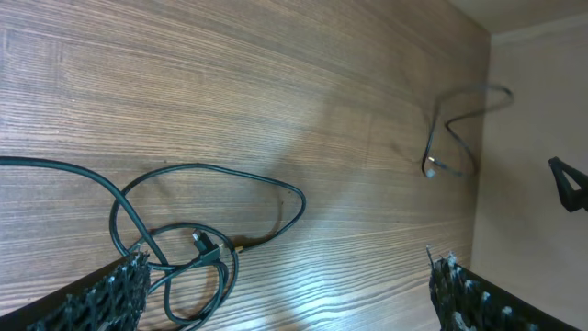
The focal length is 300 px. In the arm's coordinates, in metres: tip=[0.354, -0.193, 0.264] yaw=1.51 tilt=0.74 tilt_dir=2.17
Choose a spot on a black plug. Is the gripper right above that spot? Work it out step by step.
Black plug: pixel (209, 249)
Spot straight below the gripper: (142, 189)
Gap right in the picture ≈ 0.070 m
Gap up in the picture ≈ -0.074 m
Picture right, in the arm's axes = (cos(yaw), sin(yaw)) = (cos(1.51), sin(1.51)) = (0.061, 0.998)
Picture up, in the arm's axes = (-sin(yaw), cos(yaw)) = (-0.998, 0.061)
Move = gap right · picture right + gap up · picture up = 0.070 · (0.061, 0.998) + (-0.074) · (-0.998, 0.061) = (0.078, 0.065) m
Target = tip + move = (0.354, -0.193) + (0.078, 0.065) = (0.432, -0.128) m
Length of the move = √(0.078² + 0.065²) = 0.102 m
Lined up (within 0.02 m)? 0.102 ≥ 0.02, so no
